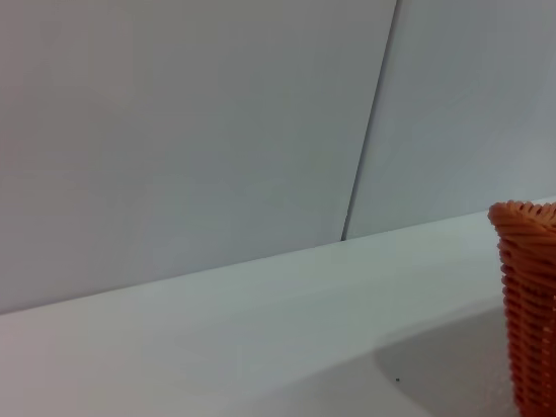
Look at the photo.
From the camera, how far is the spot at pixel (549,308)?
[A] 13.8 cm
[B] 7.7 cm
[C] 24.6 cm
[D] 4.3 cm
[C]
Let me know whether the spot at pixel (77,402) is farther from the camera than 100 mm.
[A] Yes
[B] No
[A]
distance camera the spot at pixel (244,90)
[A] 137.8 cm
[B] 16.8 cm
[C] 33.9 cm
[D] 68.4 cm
[C]
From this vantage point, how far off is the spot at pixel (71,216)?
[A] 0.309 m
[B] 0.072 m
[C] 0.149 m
[A]
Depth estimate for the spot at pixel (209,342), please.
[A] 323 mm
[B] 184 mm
[A]
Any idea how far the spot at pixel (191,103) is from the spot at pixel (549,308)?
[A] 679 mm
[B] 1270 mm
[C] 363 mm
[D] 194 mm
[D]
